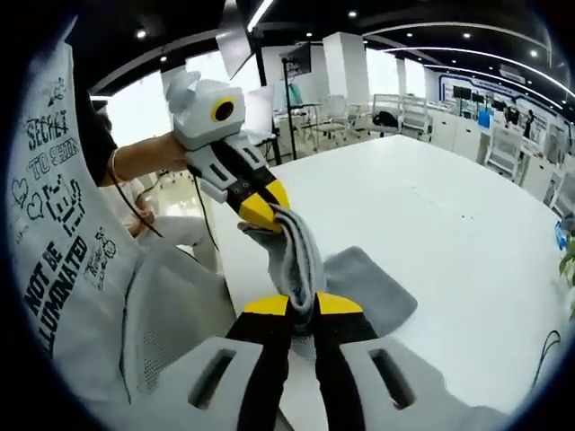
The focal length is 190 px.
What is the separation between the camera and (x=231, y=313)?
30.0cm

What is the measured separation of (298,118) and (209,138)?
7.614 ft

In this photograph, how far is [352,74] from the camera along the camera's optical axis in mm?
3613

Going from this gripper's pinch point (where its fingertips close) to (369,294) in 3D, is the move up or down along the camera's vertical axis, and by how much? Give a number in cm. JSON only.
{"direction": "down", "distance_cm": 9.0}

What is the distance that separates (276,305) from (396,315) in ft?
0.86

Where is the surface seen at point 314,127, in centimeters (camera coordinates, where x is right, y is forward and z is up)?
(30.9, 316.4, 146.4)

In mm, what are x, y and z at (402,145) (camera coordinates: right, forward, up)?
(585, 905, 359)

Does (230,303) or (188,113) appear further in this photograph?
(230,303)

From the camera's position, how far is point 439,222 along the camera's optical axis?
15.77 inches

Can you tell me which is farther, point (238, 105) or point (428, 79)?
point (428, 79)

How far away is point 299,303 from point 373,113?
10.173ft

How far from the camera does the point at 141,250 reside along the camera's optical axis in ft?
0.74

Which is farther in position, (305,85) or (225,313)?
(305,85)

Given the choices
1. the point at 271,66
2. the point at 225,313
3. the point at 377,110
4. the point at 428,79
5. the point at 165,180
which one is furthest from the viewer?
the point at 428,79

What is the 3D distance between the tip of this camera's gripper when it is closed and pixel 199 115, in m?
0.19

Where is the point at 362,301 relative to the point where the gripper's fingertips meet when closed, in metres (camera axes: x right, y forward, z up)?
(0.099, 0.158, -0.099)

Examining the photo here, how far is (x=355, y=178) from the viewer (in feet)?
2.13

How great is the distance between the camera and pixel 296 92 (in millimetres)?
1716

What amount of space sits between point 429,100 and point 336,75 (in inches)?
155.68

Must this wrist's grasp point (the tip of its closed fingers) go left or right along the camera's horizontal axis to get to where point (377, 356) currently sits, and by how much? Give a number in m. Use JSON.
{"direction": "right", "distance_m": 0.018}

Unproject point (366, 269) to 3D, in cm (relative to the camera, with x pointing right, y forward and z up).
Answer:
(13.0, 33.5, -11.3)

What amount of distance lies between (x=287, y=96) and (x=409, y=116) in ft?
6.42

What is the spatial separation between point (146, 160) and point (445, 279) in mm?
548

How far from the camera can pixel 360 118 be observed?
3.24m

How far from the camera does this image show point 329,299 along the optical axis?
10.1 centimetres

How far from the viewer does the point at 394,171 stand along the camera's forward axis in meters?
0.65

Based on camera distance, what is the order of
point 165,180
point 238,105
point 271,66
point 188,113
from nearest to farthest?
point 188,113 → point 238,105 → point 165,180 → point 271,66
